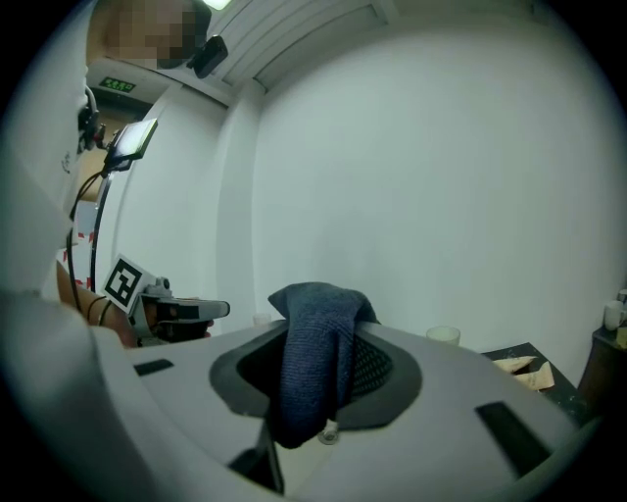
Question: Please compute the straight-line distance between the surface at (237,124) and the dark blue cloth at (316,367).
Answer: 133.6 centimetres.

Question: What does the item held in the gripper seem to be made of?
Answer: Fabric

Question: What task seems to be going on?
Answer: A gripper seems to be picking up or moving a dark blue cloth.

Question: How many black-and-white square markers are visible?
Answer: One

